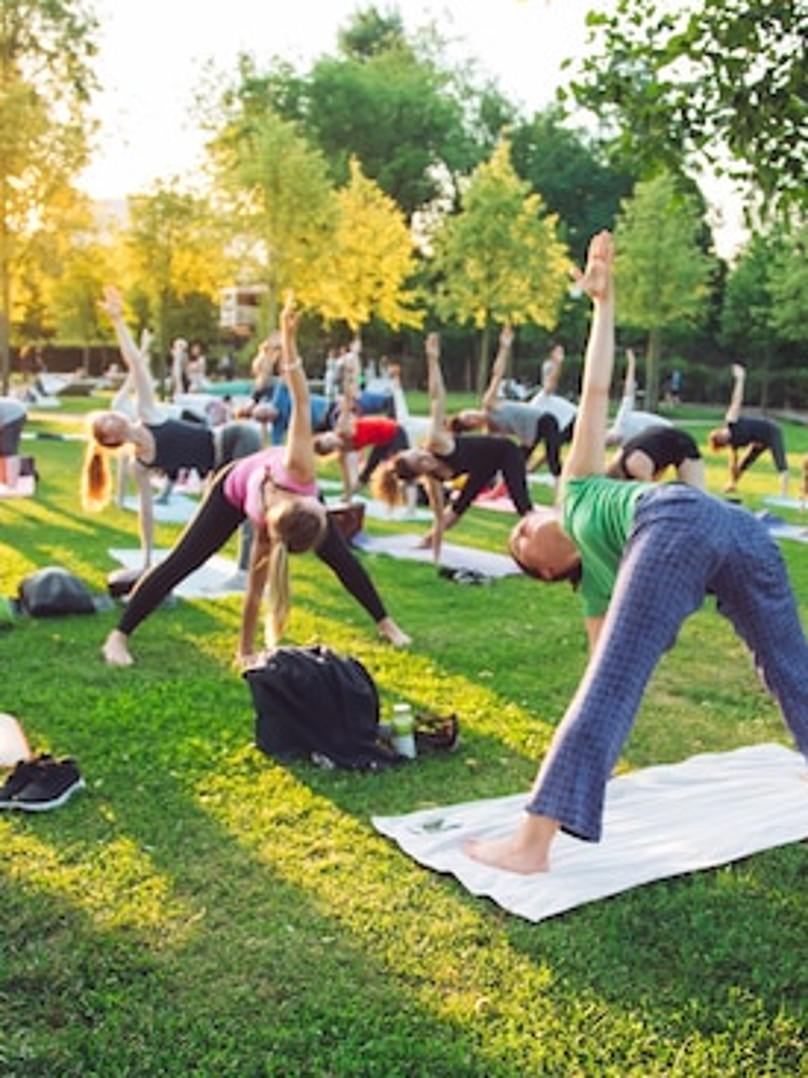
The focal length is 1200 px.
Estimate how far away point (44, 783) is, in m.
4.906
